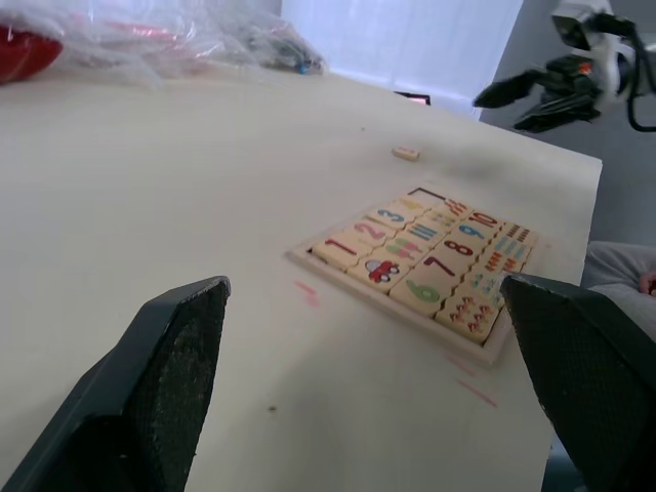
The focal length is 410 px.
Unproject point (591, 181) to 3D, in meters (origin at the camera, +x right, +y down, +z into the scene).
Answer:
(0.365, -0.087, 0.551)

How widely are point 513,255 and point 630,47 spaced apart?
0.28 m

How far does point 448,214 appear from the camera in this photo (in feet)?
1.12

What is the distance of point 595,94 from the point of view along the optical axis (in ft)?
1.31

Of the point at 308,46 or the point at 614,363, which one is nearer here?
the point at 614,363

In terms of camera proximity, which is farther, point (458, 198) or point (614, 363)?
point (458, 198)

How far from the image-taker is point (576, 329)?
7.3 centimetres

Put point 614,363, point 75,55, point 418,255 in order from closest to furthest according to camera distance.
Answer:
point 614,363 < point 418,255 < point 75,55

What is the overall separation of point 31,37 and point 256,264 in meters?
0.42

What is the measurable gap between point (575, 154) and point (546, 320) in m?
0.73

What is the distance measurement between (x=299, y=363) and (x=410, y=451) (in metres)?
0.06

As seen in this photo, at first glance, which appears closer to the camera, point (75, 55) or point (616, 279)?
point (75, 55)

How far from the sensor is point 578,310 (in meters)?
0.07

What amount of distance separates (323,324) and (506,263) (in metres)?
0.16

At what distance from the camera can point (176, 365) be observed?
70 millimetres

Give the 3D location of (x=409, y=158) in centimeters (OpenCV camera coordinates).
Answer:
(9.4, -10.1, 46.9)

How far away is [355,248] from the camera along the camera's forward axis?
0.26 metres

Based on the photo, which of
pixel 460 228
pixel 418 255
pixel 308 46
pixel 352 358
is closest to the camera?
pixel 352 358

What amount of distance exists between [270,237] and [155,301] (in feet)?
0.59

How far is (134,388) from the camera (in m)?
0.06

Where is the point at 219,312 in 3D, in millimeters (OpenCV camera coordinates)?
(-26, 16, 94)

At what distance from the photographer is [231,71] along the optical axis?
66.0 centimetres

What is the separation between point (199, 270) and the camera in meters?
0.21
